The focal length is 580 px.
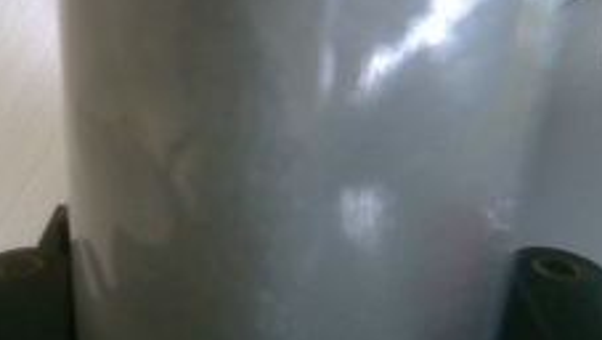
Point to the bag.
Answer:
(303, 144)

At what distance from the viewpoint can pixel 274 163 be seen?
0.06m

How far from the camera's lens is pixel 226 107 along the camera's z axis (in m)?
0.06

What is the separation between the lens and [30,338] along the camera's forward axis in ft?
0.20

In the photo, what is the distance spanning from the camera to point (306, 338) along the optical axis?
0.217 feet

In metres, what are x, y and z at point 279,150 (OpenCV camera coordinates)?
(-0.002, -0.002, 0.060)

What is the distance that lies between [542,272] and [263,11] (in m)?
0.05

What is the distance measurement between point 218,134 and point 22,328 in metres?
0.03

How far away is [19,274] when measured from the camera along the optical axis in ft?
0.23

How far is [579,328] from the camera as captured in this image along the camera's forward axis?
0.240 ft

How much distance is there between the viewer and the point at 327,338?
0.220ft

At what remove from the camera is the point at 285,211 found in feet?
0.20

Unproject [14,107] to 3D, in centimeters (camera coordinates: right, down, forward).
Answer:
(-19.4, -4.2, 36.4)
